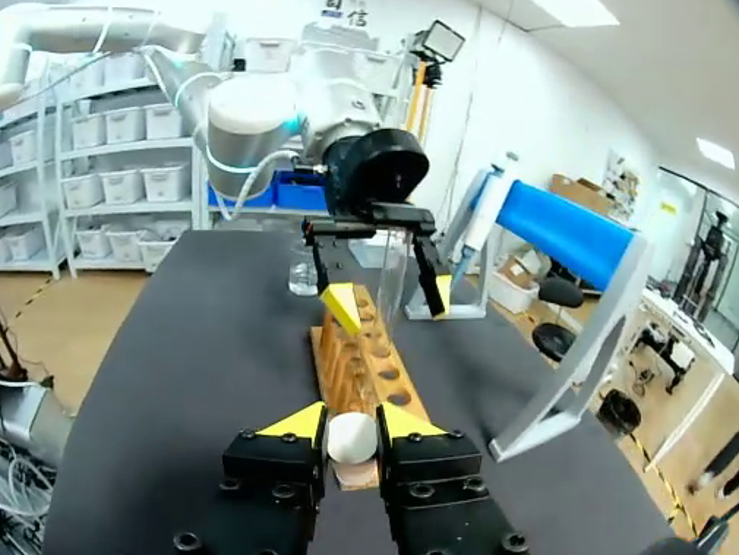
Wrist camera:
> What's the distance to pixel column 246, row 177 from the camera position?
About 36.9 cm
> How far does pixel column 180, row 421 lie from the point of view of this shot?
About 25.8 cm
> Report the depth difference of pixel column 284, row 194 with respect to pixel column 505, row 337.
About 124.4 cm
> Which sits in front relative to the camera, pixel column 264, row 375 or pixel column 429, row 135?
Pixel column 264, row 375
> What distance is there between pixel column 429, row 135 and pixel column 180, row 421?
About 264.3 cm
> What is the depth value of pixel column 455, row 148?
About 252.1 cm
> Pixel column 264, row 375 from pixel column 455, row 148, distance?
About 267.5 cm
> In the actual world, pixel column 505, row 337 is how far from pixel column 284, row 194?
About 157.7 cm
